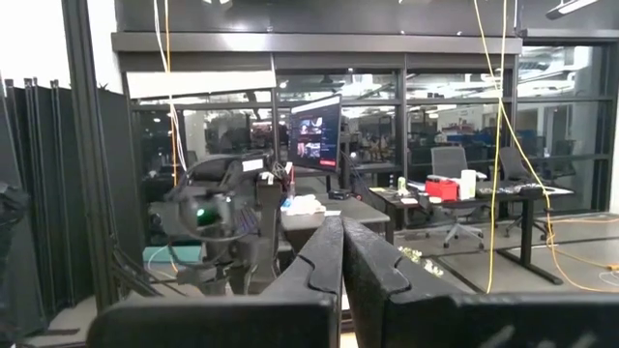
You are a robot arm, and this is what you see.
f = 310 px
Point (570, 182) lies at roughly 468cm from the camera.
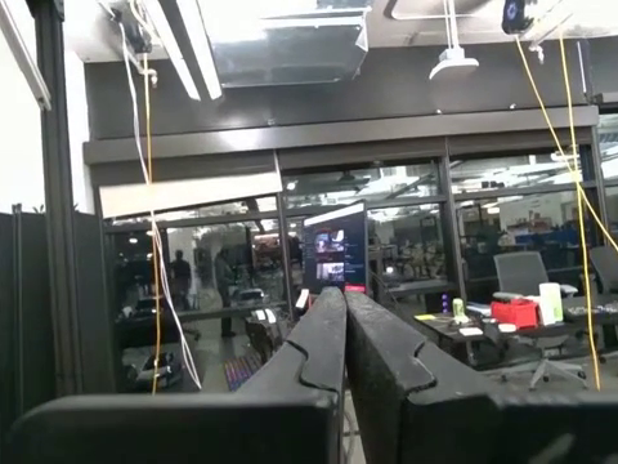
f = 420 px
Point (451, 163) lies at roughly 384cm from the camera.
